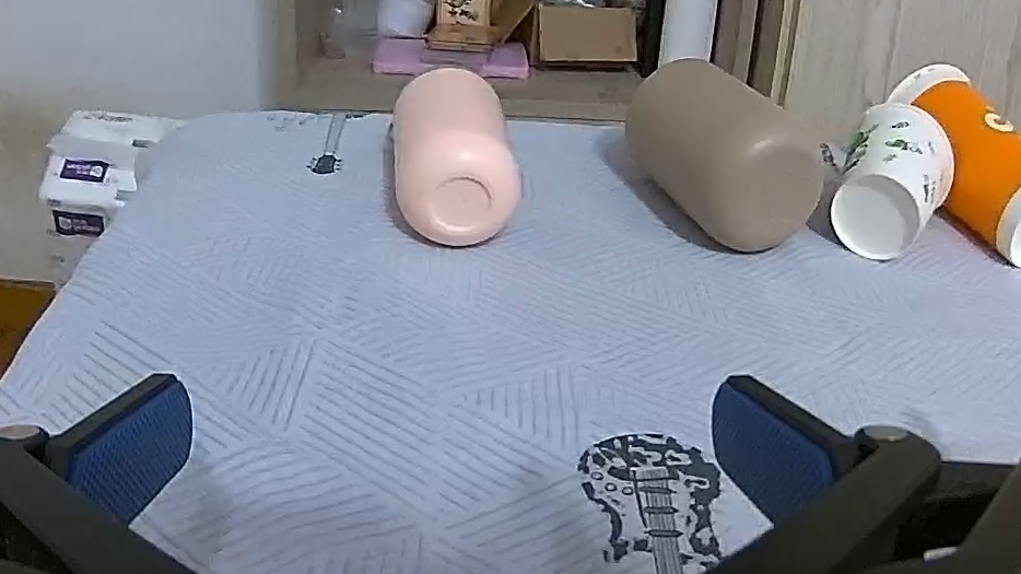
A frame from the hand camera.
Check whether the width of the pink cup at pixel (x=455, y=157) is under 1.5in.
no

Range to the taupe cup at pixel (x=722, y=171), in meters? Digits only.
0.385

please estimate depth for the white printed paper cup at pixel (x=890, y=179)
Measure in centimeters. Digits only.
38.2

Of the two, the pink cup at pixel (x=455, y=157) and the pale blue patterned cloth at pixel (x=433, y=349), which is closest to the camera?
pale blue patterned cloth

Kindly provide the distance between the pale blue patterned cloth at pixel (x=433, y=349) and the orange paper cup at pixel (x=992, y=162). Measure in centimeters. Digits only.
35.0

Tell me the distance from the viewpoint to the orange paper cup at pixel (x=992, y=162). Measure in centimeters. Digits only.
40.7

